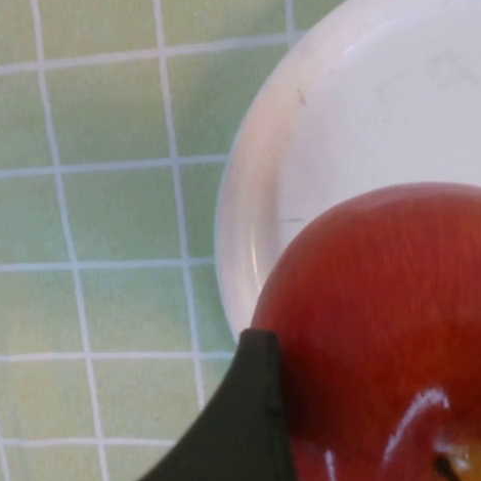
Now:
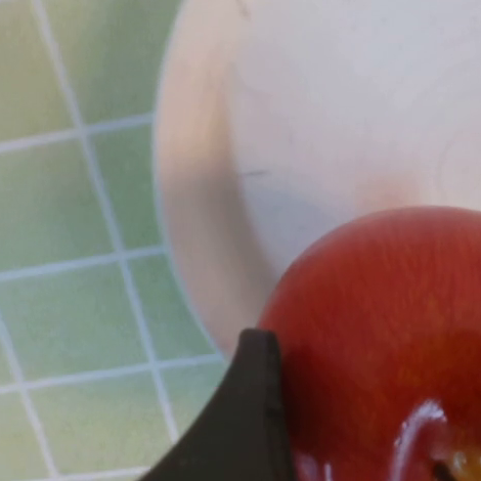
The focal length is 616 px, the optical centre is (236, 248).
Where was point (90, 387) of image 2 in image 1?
hidden
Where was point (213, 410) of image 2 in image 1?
on the gripper
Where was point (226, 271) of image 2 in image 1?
hidden
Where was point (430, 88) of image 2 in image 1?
out of view
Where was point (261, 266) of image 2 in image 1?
hidden
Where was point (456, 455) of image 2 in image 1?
moved
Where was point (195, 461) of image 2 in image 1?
on the gripper
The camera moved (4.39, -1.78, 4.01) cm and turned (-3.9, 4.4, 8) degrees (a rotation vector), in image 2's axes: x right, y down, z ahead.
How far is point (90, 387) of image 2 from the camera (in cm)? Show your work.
In image 1: hidden, so can't triangulate
Estimated depth ≈ 21.4 cm
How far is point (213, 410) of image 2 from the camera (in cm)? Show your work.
In image 1: it moves with the camera, so can't triangulate
Estimated depth ≈ 8.2 cm
